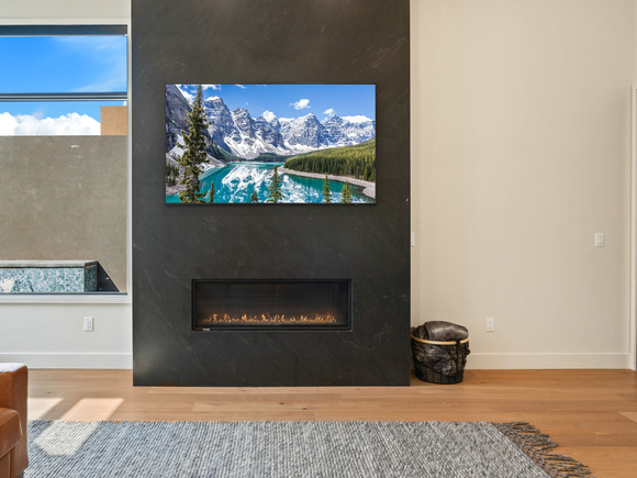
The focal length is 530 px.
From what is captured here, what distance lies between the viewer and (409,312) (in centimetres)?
388

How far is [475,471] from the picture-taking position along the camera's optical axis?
2.55 meters

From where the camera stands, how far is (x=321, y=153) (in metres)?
3.78

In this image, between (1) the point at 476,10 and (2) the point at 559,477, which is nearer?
(2) the point at 559,477

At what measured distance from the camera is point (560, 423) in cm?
321

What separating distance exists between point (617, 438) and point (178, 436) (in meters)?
2.33

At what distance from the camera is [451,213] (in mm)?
4280

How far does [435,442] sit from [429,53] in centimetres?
285

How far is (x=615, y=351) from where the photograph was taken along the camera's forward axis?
175 inches

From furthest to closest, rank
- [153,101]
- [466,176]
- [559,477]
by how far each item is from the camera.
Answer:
[466,176] → [153,101] → [559,477]

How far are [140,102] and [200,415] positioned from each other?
7.03 ft

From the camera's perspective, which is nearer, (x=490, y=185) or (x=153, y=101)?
(x=153, y=101)

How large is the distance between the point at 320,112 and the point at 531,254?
204cm

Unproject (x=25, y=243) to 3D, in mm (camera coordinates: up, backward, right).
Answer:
(-33, -4039, -2327)

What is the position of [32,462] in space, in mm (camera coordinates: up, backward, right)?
(-1069, -2482, -1378)

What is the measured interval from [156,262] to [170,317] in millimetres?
403

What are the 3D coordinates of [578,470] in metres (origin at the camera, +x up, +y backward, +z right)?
(-1.05, -2.58, 1.17)

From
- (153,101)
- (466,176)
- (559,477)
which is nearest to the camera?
(559,477)

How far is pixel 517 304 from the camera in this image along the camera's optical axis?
4375mm

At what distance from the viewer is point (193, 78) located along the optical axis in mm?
3661

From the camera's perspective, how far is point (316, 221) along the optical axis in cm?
380

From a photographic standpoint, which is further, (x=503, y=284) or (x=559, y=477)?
(x=503, y=284)

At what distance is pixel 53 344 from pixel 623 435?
383 centimetres
